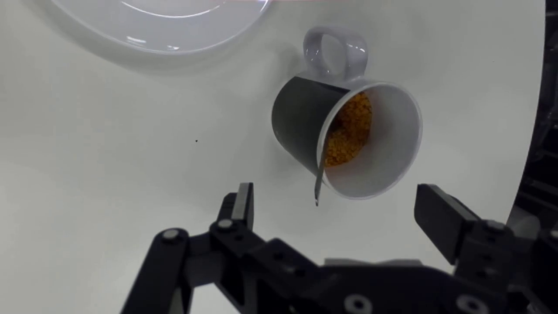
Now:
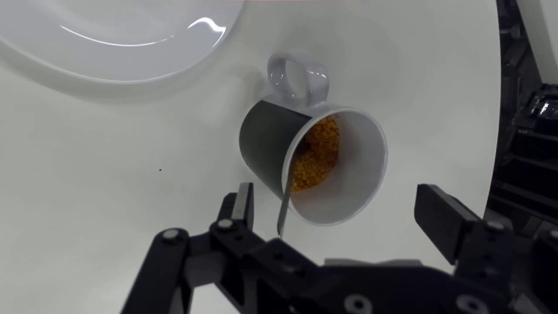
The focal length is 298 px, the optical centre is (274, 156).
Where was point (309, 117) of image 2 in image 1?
[346, 91]
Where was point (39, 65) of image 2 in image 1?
[92, 34]
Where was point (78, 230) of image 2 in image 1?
[120, 192]
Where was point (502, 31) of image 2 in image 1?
[548, 14]
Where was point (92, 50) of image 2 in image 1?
[140, 21]
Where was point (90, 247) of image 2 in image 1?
[131, 210]
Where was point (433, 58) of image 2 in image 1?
[472, 41]
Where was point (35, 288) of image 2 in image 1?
[81, 243]
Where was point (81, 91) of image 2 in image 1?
[128, 61]
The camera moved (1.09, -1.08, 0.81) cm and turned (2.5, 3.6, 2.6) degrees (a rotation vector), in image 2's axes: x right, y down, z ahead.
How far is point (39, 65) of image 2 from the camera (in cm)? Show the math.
Match in image 1: (92, 34)
Lens distortion: small
Without the rotation = (92, 34) rotated by (-2.5, -3.6, -2.6) degrees = (63, 53)
Disparity in x = 63 - 39 = 24 px
Pixels from centre = 63 - 274 = -211 px
Depth = (focal length × move right - pixels from centre × move ahead) / disparity = (298 × 1.09 - (-211) × 0.81) / 24 = (324.82 - (-170.91)) / 24 = 495.73 / 24 = 20.7 cm
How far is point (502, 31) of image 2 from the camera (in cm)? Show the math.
Match in image 1: (548, 14)
Lens distortion: small
Without the rotation = (548, 14) rotated by (-2.5, -3.6, -2.6) degrees = (505, 26)
Disparity in y = 26 - 31 = -5 px, too small to triangulate
Depth by eye ≈ 41.7 cm
